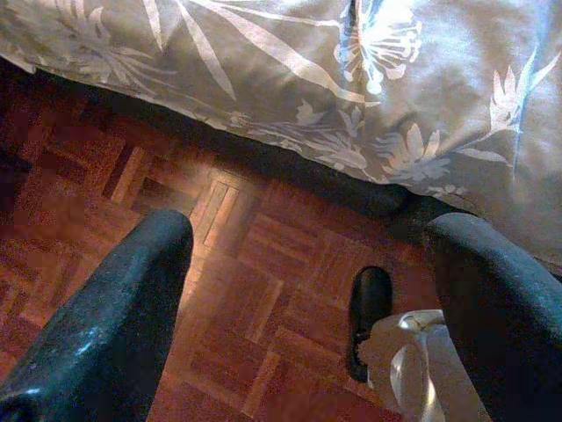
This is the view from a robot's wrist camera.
Query: Which object lies further away from the lens, the parquet floor at (255, 263) or point (467, 250)? Format: JSON
Result: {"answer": "parquet floor at (255, 263)"}
Query: Give the depth of point (69, 151) relative to the camera. I need it in centimetres. Format: JSON
Result: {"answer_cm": 76.2}
Query: Along the viewing direction, how far away is point (207, 274)? I need it in centimetres. Format: JSON
Result: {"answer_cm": 70.0}
